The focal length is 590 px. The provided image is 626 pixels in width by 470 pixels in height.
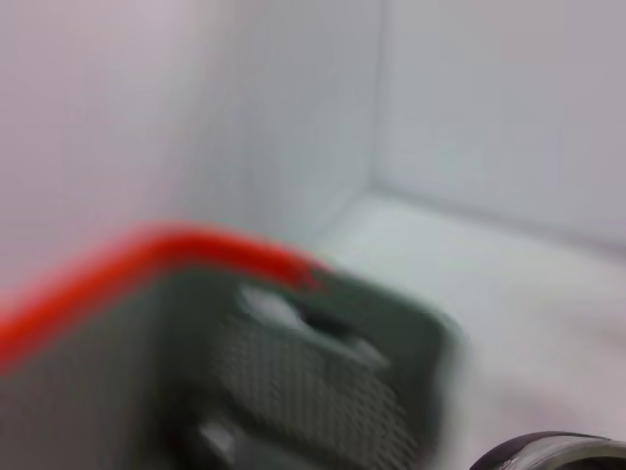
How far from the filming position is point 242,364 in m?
0.509

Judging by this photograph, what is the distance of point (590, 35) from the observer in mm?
749

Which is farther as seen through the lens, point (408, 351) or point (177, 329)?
point (177, 329)

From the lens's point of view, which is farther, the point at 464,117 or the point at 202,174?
the point at 464,117

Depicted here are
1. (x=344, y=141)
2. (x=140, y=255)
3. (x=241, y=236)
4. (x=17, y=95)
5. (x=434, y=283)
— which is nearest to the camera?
(x=17, y=95)

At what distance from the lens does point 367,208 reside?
88.8 centimetres

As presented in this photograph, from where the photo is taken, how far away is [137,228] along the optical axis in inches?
19.29

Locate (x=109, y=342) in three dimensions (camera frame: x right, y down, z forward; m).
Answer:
(-0.155, 0.081, 0.469)

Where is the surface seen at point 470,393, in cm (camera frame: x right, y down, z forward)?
(16.0, 15.0, 58.4)

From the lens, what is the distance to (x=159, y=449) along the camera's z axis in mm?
511

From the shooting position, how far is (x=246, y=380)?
0.515 metres

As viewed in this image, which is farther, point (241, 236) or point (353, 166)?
point (353, 166)

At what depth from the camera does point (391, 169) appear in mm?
952

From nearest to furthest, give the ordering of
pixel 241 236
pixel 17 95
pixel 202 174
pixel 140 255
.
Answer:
pixel 17 95 < pixel 140 255 < pixel 202 174 < pixel 241 236

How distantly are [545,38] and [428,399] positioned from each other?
0.580 meters

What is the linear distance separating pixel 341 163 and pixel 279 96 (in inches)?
8.77

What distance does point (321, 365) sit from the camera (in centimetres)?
46.8

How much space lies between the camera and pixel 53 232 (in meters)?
0.415

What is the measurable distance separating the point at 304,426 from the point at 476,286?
1.074ft

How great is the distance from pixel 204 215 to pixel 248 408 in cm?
18.5

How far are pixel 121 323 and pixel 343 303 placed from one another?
0.596 ft

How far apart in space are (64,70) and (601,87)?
660mm

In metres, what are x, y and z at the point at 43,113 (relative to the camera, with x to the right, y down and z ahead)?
(-0.168, -0.081, 0.384)
